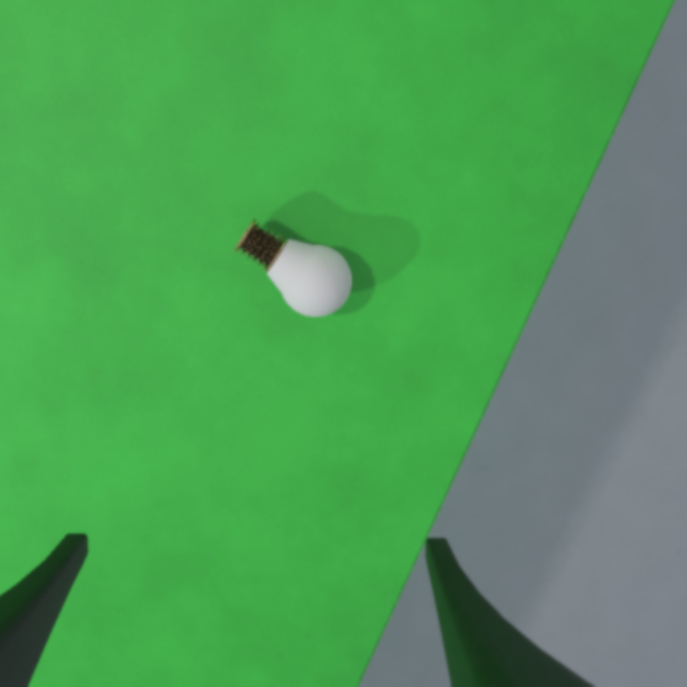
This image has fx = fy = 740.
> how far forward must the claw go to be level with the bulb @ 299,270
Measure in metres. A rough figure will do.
0.18 metres more.
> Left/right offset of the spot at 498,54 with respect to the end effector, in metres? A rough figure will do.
0.08 metres to the right to line up with the spot at 498,54.
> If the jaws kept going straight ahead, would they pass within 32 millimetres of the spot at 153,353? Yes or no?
No
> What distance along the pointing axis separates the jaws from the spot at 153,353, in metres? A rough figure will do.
Around 0.21 metres to go.
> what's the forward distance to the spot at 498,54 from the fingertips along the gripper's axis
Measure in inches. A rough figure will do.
It's 8 inches.
